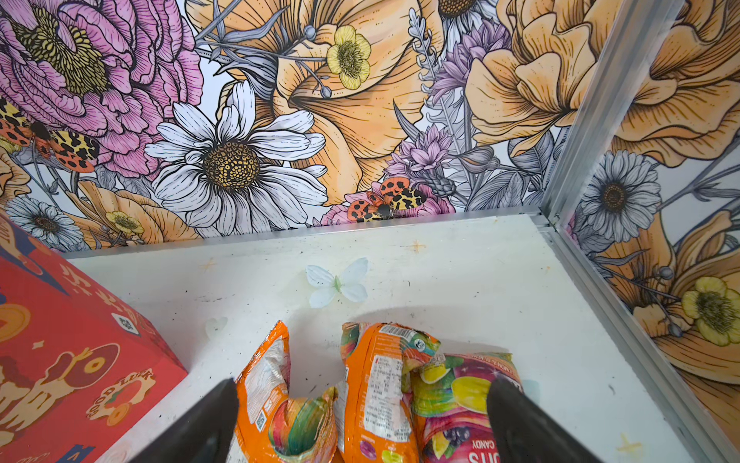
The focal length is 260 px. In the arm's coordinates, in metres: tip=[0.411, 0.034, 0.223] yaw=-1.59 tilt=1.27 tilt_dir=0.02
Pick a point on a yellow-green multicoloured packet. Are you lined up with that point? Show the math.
Yellow-green multicoloured packet: at (461, 392)
Spot straight below the gripper: below the image
Error right in the image ~ 0.071 m
Error up in the image ~ 0.049 m
Image right, in the arm's axes = (cos(yaw), sin(yaw)) = (cos(-1.59), sin(-1.59)) = (-0.019, -1.000)
Image up, in the arm's axes = (-sin(yaw), cos(yaw)) = (1.000, -0.019)
Move = error right * image right + error up * image up = 0.071 * (-0.019, -1.000) + 0.049 * (1.000, -0.019) = (0.048, -0.072) m
New position = tip + move = (0.411, 0.034) + (0.048, -0.072) = (0.459, -0.038) m
Length of the move = sqrt(0.048**2 + (-0.072)**2) = 0.087 m
Lined up (within 0.02 m)? 0.087 >= 0.02, so no
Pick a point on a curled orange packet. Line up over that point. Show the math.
Curled orange packet: at (280, 400)
Spot straight below the gripper: below the image
Error right in the image ~ -0.087 m
Error up in the image ~ 0.041 m
Image right, in the arm's axes = (cos(yaw), sin(yaw)) = (cos(-1.59), sin(-1.59)) = (-0.019, -1.000)
Image up, in the arm's axes = (-sin(yaw), cos(yaw)) = (1.000, -0.019)
Move = error right * image right + error up * image up = -0.087 * (-0.019, -1.000) + 0.041 * (1.000, -0.019) = (0.043, 0.086) m
New position = tip + move = (0.411, 0.034) + (0.043, 0.086) = (0.454, 0.120) m
Length of the move = sqrt(0.043**2 + 0.086**2) = 0.096 m
Lined up already (within 0.02 m)? 0.096 >= 0.02, so no
